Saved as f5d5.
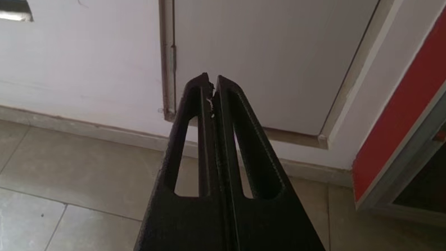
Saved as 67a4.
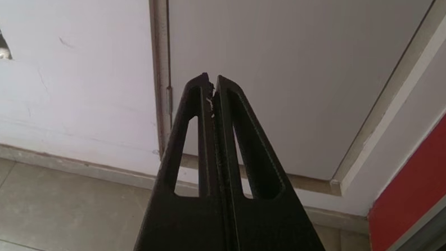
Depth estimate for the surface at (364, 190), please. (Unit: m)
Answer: 1.08
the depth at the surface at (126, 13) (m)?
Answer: 0.75
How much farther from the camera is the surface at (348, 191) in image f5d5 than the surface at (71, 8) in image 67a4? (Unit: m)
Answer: 0.59
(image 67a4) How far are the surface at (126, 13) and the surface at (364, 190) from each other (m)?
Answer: 0.80
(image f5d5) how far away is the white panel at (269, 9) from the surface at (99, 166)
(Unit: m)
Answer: 0.81
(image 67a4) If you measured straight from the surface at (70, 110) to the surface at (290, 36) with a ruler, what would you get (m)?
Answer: 0.65
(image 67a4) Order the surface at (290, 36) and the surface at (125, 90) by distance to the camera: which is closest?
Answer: surface at (290, 36)
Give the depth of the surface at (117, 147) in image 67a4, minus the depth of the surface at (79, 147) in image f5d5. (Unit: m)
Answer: -0.21
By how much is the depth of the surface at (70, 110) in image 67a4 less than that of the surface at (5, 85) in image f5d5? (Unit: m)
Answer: 0.22
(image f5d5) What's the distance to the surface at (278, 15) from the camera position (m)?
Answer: 0.93
